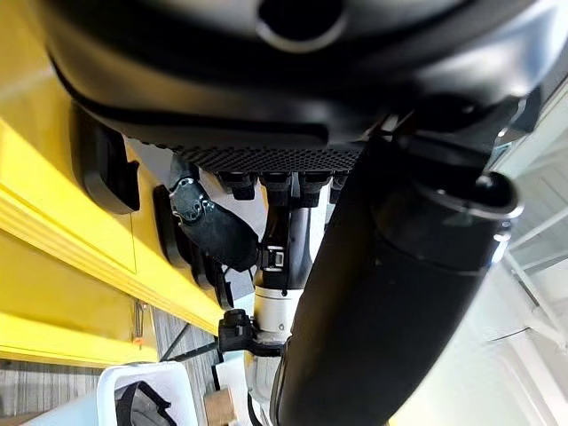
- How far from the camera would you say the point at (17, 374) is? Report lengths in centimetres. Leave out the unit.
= 73.3
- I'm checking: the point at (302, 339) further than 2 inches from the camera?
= Yes.
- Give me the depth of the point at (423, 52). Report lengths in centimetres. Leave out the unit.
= 4.7
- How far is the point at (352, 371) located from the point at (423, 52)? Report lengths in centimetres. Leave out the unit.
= 7.5
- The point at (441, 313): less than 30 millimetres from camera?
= No.
